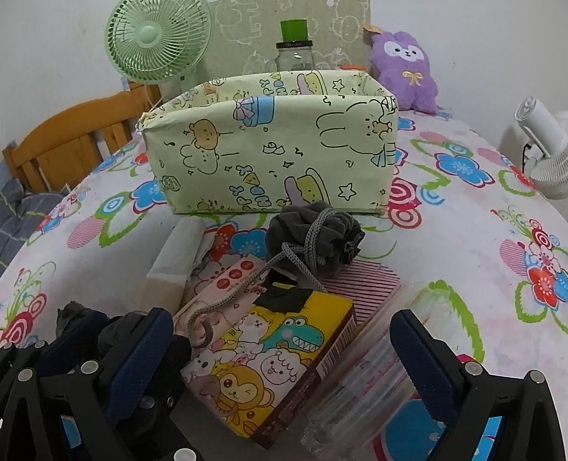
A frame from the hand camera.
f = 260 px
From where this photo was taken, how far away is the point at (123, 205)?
10.6 inches.

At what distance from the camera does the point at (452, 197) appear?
8.6 inches.

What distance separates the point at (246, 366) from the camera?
3.8 inches.

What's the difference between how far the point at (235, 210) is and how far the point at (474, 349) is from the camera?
4.5 inches.

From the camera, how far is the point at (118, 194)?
11.6 inches.

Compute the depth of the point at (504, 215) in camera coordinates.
7.6 inches.

